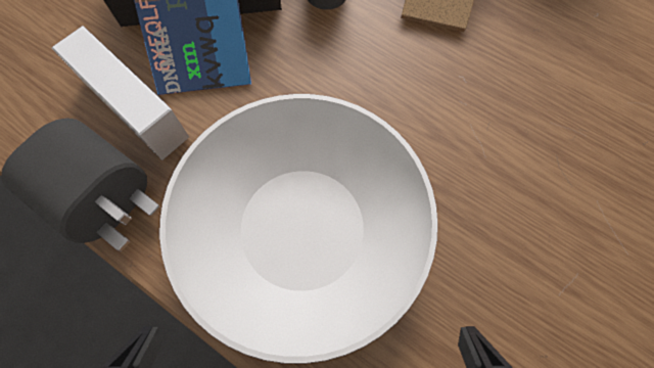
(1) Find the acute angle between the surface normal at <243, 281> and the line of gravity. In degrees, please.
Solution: 35
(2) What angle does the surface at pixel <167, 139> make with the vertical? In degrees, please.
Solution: 0
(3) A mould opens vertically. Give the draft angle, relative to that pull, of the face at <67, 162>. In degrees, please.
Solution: 88
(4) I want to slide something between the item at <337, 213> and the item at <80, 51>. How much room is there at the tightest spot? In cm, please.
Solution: 2.2
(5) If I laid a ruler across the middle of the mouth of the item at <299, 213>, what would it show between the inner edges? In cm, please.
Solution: 12.1
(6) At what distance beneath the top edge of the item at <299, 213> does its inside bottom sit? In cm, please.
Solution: 2.8
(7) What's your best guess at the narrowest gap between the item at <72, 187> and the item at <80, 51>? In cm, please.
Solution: 1.1
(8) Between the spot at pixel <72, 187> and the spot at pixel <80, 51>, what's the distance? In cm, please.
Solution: 8.1
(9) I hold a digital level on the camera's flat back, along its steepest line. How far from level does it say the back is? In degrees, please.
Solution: 20
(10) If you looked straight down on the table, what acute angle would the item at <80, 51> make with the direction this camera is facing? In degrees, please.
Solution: 49
